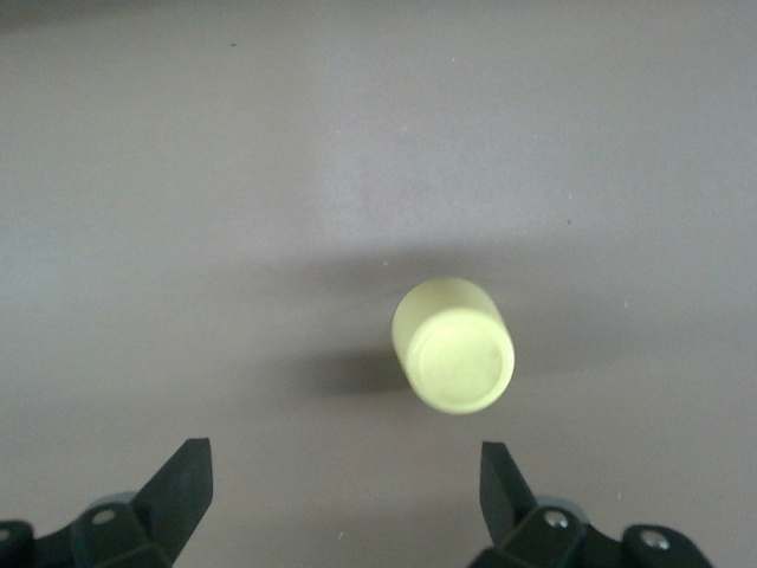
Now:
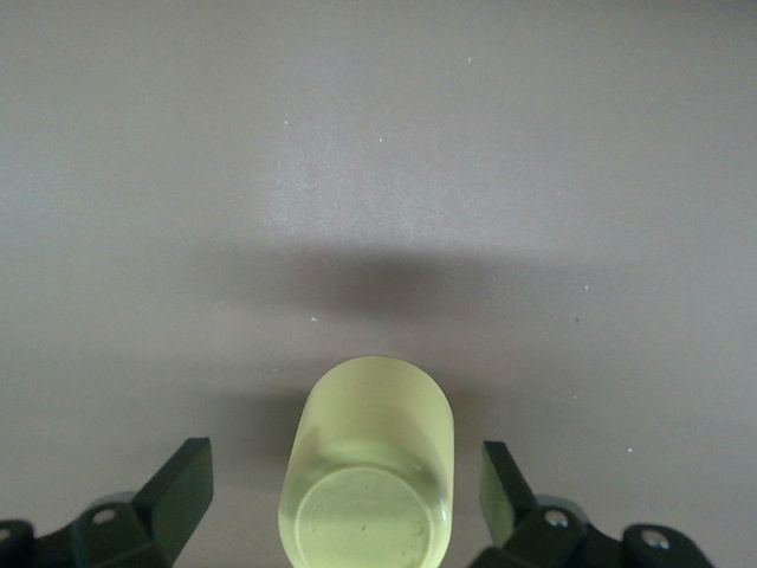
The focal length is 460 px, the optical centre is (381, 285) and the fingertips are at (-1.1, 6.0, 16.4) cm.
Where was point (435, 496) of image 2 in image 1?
[501, 330]
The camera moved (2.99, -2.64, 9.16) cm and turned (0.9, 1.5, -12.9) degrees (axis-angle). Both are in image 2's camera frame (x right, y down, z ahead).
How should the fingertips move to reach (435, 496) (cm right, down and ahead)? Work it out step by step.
In image 1: (501, 330)
Lens distortion: small
Without the rotation = (501, 330) rotated by (-0.9, -1.5, 12.9) degrees = (475, 361)
Disparity in y = 361 - 496 = -135 px
Pixels from centre = 361 - 285 = 76 px
Depth = (focal length * move down - pixels from centre * move ahead) / disparity = (460 * (-2.64) - 76 * 9.16) / (-135) = (-1214.4 - 696.16) / (-135) = -1910.56 / (-135) = 14.2 cm
Right of the camera = (x - centre x) * depth / focal length = (435 - 381) * 14.2 / 460 = 1.7 cm
Down from the camera = (y - centre y) * depth / focal length = (496 - 285) * 14.2 / 460 = 6.5 cm
Offset = (right, down, depth) - fingertips = (1.7, 6.5, 14.2) - (-1.1, 6.0, 16.4) = (2.8, 0.5, -2.2) cm
Between the fingers? maybe
